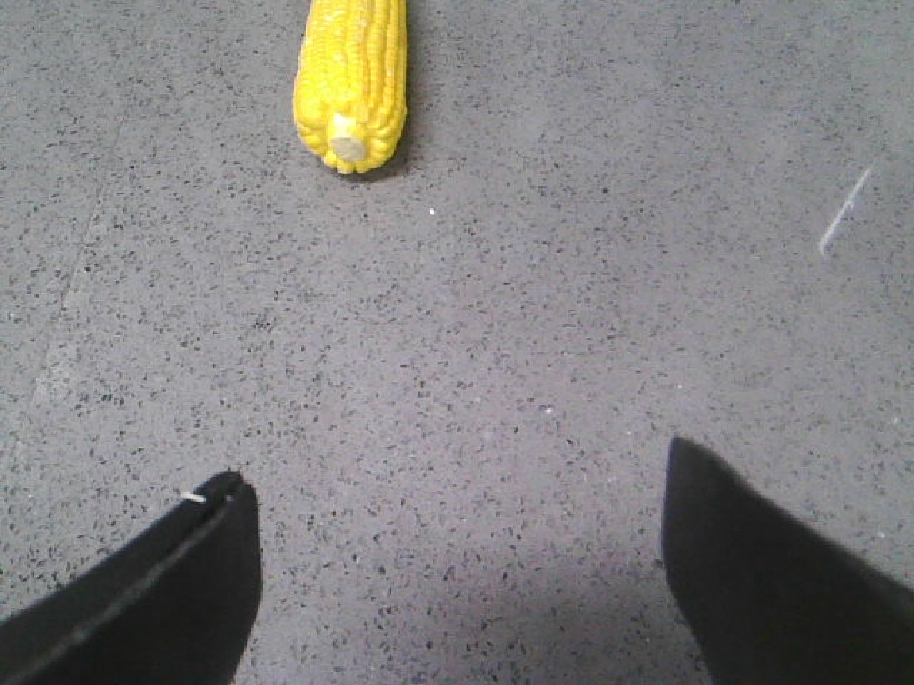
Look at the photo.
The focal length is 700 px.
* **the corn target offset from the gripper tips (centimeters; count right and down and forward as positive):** -4.9, -6.2, 22.6
